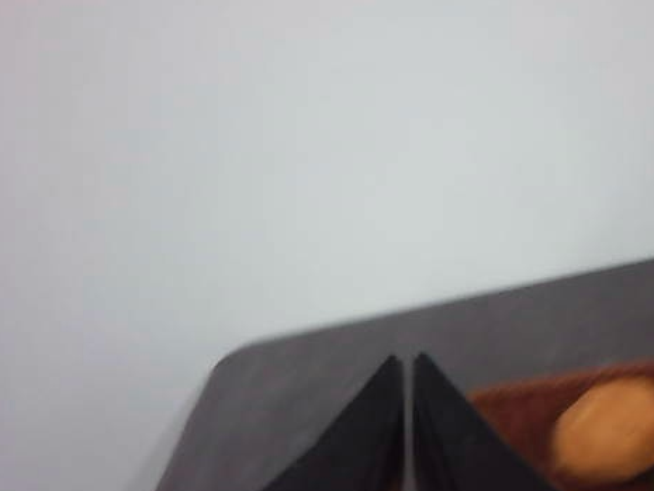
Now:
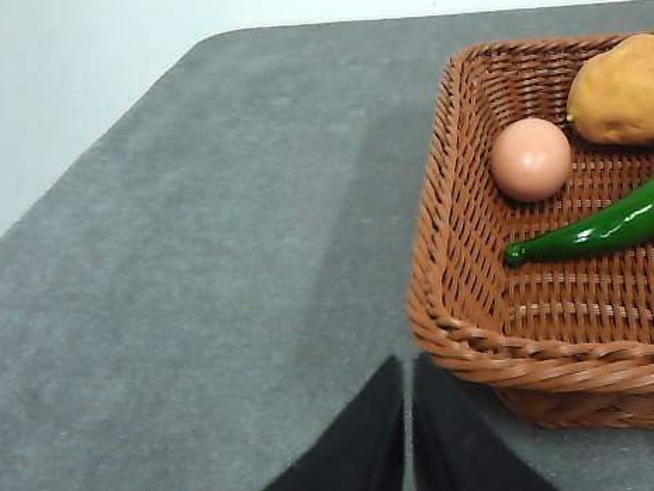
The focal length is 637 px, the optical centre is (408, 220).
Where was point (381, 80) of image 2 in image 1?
hidden
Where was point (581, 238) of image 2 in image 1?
out of view
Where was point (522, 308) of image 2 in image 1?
out of view
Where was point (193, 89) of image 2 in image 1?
[218, 434]
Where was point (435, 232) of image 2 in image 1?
out of view
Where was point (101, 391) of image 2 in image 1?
out of view
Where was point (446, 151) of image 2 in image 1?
out of view
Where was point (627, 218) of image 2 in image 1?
out of view
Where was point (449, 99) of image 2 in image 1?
hidden
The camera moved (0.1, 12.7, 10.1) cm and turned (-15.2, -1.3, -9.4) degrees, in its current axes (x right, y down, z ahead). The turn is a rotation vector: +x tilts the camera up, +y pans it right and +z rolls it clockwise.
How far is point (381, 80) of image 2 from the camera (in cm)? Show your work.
In image 1: hidden, so can't triangulate
Estimated depth ≈ 56.0 cm
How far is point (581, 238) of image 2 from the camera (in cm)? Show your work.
In image 1: out of view, so can't triangulate
Estimated depth ≈ 29.8 cm
